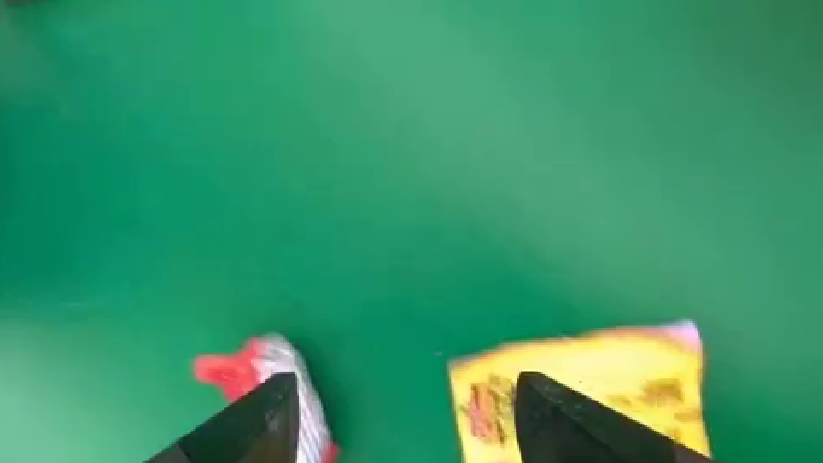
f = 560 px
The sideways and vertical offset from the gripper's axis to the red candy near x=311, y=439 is 3 centimeters to the left and 6 centimeters down.
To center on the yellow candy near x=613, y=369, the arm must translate right.
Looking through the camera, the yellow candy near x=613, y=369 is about 18 centimeters away.
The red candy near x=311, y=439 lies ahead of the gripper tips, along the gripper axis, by 7 centimeters.
